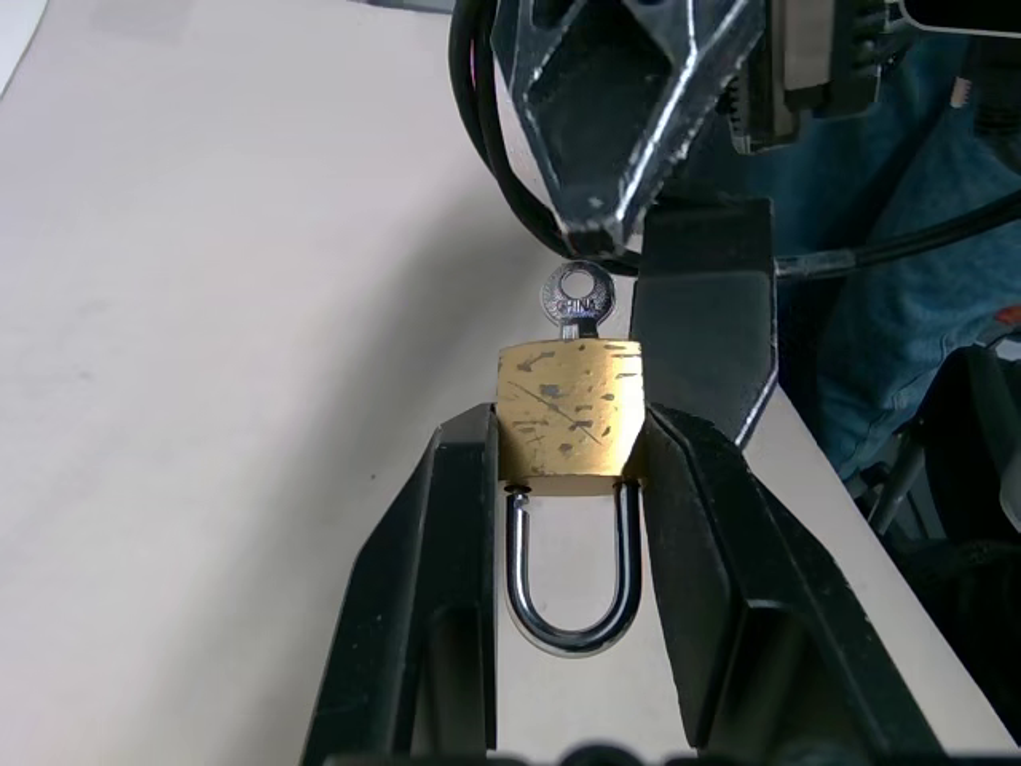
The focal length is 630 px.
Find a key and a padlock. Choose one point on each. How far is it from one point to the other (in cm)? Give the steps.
Key: pixel (575, 299), depth: about 10.6 cm
Padlock: pixel (571, 407), depth: about 9.3 cm
Difference in the image plane: about 1.8 cm
Depth difference = 10.6 - 9.3 = 1.3 cm
Distance = sqrt(difference in the image plane^2 + depth difference^2) = sqrt(1.8^2 + 1.3^2) = 2.2 cm
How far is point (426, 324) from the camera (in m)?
0.250
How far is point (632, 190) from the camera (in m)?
0.064
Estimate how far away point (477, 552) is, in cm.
6.5
